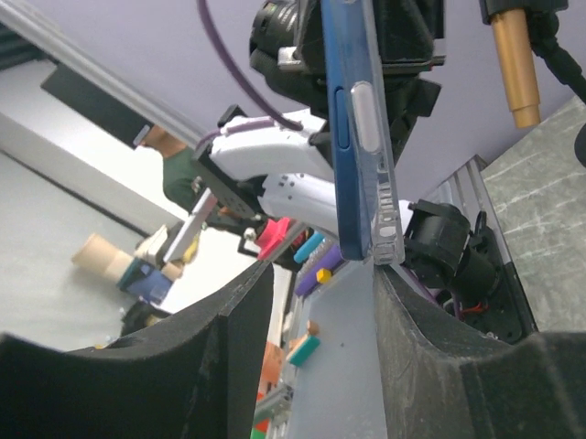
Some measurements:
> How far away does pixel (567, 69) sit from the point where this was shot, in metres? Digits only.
0.407
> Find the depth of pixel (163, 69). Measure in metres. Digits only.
0.709
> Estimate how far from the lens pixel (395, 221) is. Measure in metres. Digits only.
0.121
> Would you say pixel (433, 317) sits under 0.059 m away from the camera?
no
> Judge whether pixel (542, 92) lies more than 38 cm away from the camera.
yes
